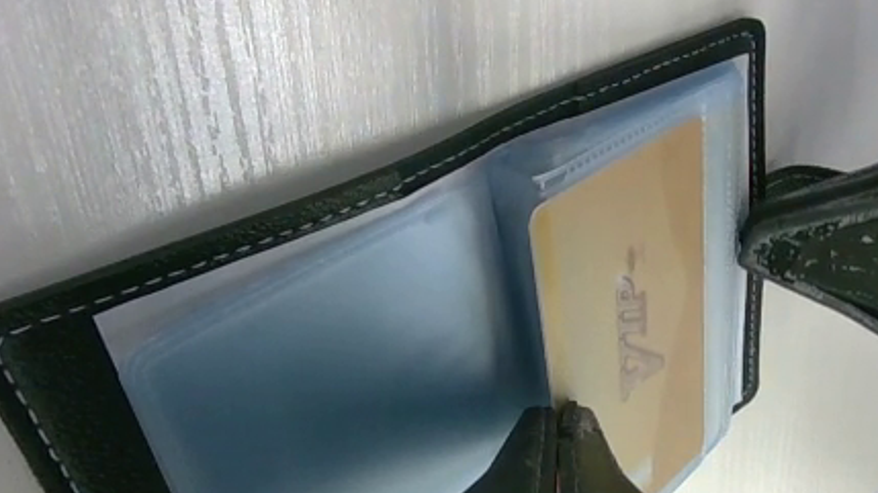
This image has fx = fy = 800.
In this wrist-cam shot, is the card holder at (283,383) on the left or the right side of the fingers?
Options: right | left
left
